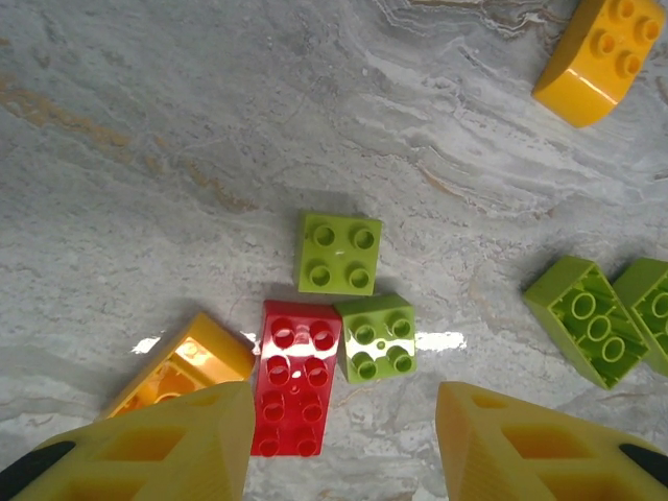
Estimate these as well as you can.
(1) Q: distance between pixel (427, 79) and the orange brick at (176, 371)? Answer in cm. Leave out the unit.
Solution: 15.9
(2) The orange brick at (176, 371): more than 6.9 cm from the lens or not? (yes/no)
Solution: Yes
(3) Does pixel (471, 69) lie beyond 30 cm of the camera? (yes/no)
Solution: No
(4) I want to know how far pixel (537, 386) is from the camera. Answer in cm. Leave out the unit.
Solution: 22.3
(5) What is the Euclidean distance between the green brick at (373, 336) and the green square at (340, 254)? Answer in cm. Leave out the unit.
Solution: 3.7
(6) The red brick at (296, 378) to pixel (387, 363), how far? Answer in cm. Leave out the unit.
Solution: 3.9
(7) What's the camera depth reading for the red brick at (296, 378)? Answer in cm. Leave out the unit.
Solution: 17.0
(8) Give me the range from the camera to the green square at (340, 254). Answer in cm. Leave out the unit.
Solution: 16.3
